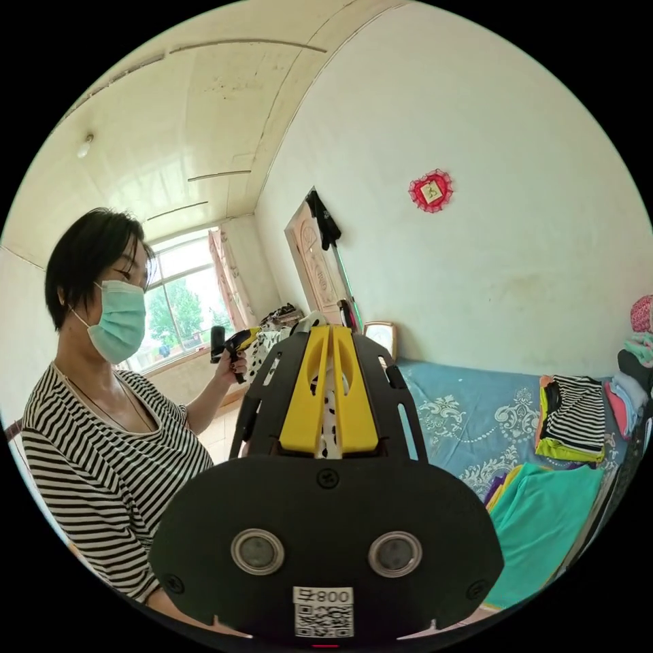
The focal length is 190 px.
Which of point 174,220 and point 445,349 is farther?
point 174,220

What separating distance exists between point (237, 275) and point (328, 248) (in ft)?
6.933

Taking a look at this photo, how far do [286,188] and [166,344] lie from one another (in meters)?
3.140

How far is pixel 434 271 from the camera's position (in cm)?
92.3

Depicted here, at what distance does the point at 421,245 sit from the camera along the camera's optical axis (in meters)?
0.930

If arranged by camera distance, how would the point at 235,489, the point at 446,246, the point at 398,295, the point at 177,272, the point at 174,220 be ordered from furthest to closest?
the point at 177,272, the point at 174,220, the point at 398,295, the point at 446,246, the point at 235,489

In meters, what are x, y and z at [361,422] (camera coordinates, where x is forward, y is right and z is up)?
(0.066, 0.014, -0.033)

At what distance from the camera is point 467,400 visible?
69.1 centimetres

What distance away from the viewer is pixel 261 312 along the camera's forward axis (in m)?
3.141

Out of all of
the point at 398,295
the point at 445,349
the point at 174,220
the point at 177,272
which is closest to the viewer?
the point at 445,349

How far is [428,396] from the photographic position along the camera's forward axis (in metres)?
0.839

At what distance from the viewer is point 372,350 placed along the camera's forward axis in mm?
97

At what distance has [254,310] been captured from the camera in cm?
309.5

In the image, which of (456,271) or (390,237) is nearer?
(456,271)

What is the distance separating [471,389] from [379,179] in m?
1.305

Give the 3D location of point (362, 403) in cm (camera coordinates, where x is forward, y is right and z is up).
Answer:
(7.3, 1.5, -2.8)

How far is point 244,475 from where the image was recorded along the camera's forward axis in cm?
4.3

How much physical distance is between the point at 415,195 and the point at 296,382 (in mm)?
1184

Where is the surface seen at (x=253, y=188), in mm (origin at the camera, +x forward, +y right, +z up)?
(2402, -1136, 2300)

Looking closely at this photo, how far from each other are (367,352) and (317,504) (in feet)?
0.233

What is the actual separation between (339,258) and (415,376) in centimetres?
113.5

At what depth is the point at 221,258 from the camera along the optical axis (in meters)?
2.843

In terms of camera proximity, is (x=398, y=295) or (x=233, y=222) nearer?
(x=398, y=295)
